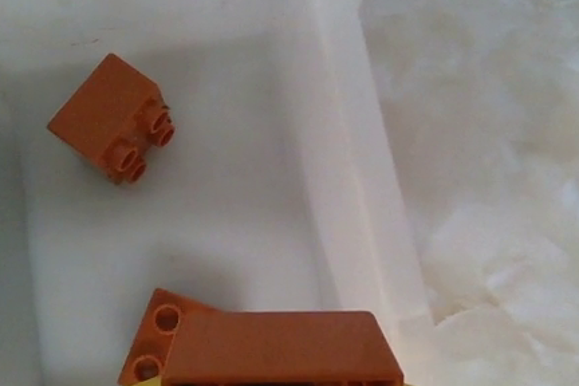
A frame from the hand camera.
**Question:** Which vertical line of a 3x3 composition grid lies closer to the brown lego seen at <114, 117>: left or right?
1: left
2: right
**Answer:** 1

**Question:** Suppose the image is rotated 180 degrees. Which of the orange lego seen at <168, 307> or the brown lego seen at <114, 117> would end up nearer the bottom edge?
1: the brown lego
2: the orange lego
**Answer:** 1

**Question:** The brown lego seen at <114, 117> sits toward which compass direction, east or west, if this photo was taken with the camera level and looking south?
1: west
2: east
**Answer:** 2

